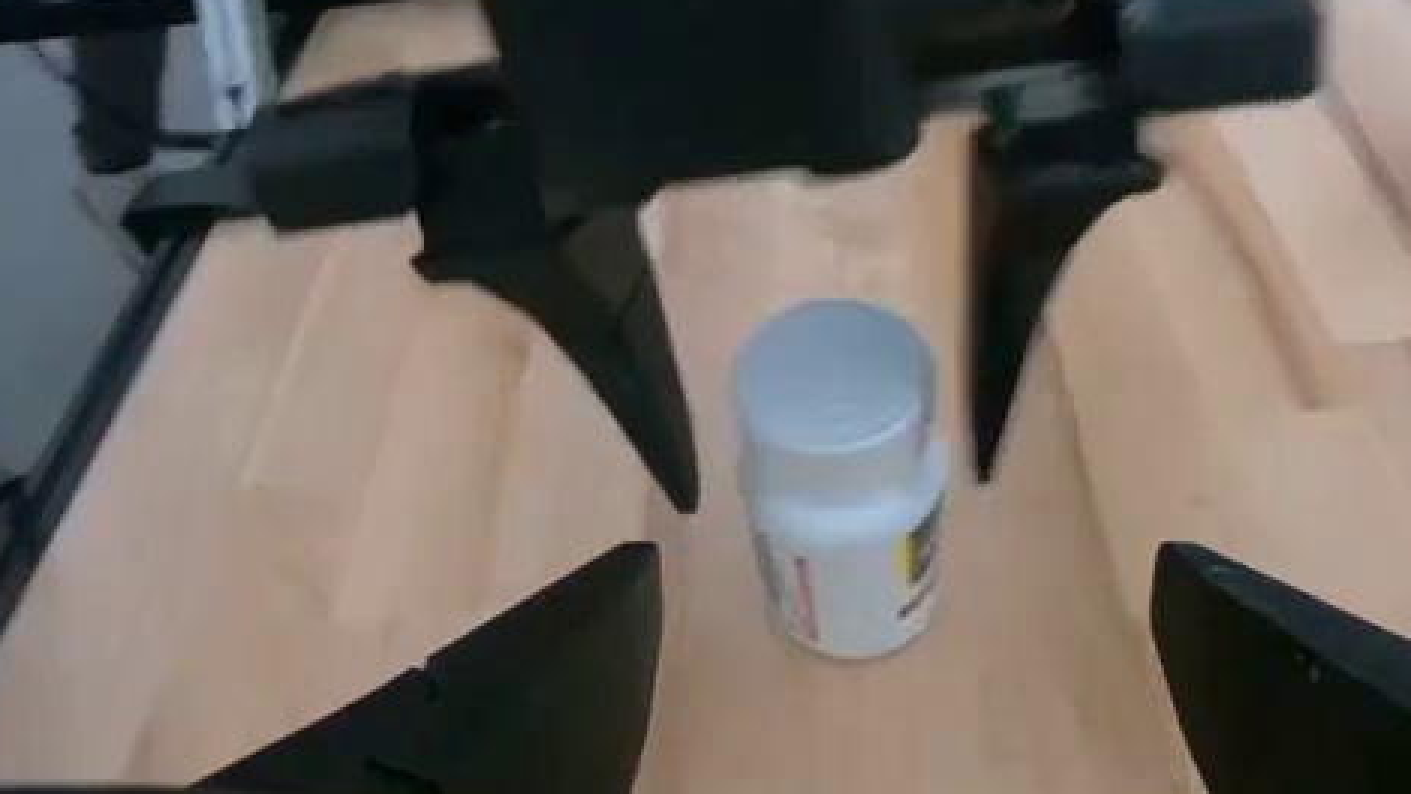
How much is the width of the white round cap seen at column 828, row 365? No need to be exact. roughly 4 cm
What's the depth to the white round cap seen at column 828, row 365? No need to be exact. roughly 21 cm
